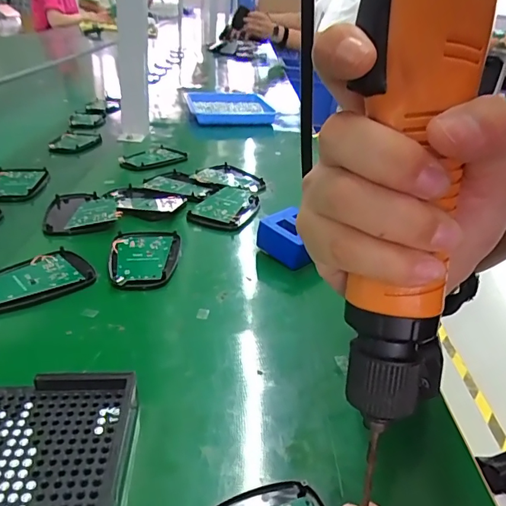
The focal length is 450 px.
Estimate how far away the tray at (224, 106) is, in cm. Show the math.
Opposite edges: (188, 108), (273, 108)
Real size ≈ 17.7 cm
Size in pixels = 273 - 188 = 85 px
Distance = focal length * real size / size in pixels = 450 * 17.7 / 85 = 93.7 cm
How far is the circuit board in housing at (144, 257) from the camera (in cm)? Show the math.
Opposite edges: (108, 260), (178, 260)
Real size ≈ 6.5 cm
Size in pixels = 178 - 108 = 70 px
Distance = focal length * real size / size in pixels = 450 * 6.5 / 70 = 41.8 cm
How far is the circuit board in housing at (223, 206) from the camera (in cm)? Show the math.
Opposite edges: (195, 204), (254, 216)
Real size ≈ 6.8 cm
Size in pixels = sqrt((254 - 195)^2 + (216 - 204)^2) = 60 px
Distance = focal length * real size / size in pixels = 450 * 6.8 / 60 = 51.0 cm
